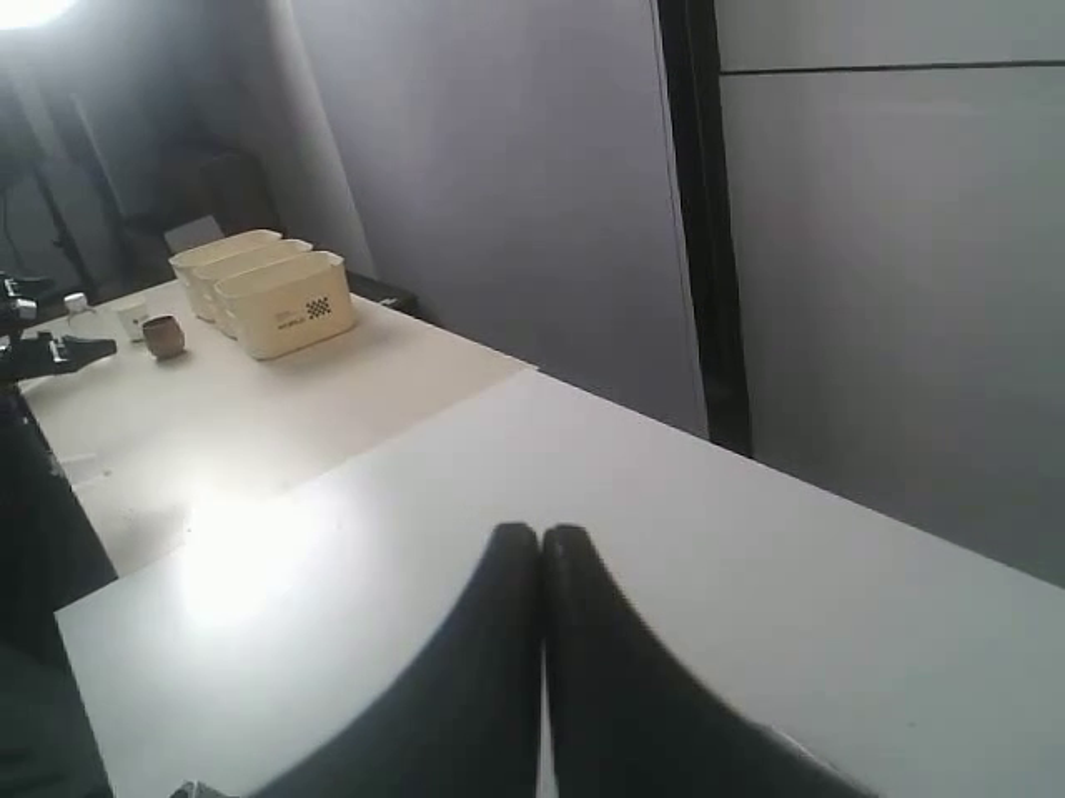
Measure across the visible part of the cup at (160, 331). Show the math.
Physical size ≈ 9.0 cm
Edges: (153, 317), (173, 356)
Size in pixels = √((173 − 153)² + (356 − 317)²) = 44 px
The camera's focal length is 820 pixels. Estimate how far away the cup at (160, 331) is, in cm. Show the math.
Depth = focal length × physical size / size in pixels = 820 × 9.0 / 44 = 167.7 cm
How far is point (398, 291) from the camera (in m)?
2.379
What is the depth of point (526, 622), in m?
0.102
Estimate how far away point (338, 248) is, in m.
2.701
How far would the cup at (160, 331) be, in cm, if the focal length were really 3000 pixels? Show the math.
Depth = focal length × physical size / size in pixels = 3000 × 9.0 / 44 = 613.6 cm
